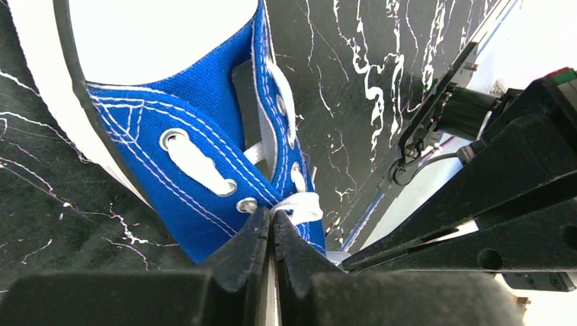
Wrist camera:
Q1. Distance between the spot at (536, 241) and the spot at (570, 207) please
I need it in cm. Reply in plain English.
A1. Looks like 2 centimeters.

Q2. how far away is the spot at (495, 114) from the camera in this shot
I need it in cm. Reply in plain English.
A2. The spot at (495, 114) sits about 41 centimeters away.

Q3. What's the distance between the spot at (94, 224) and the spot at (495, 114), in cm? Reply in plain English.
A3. The distance is about 43 centimeters.

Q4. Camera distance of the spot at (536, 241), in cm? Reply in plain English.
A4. I'd say 11 centimeters.

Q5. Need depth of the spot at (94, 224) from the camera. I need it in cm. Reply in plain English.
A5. Approximately 14 centimeters.

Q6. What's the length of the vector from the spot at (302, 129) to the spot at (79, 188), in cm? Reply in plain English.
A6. 15 centimeters

